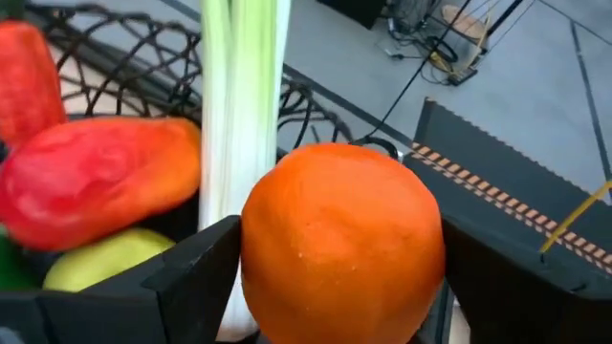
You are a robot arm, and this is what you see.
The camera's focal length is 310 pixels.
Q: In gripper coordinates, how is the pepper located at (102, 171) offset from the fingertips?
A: Left: 10.5 cm / up: 0.7 cm / forward: 3.7 cm.
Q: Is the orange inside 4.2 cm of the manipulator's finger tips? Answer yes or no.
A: Yes.
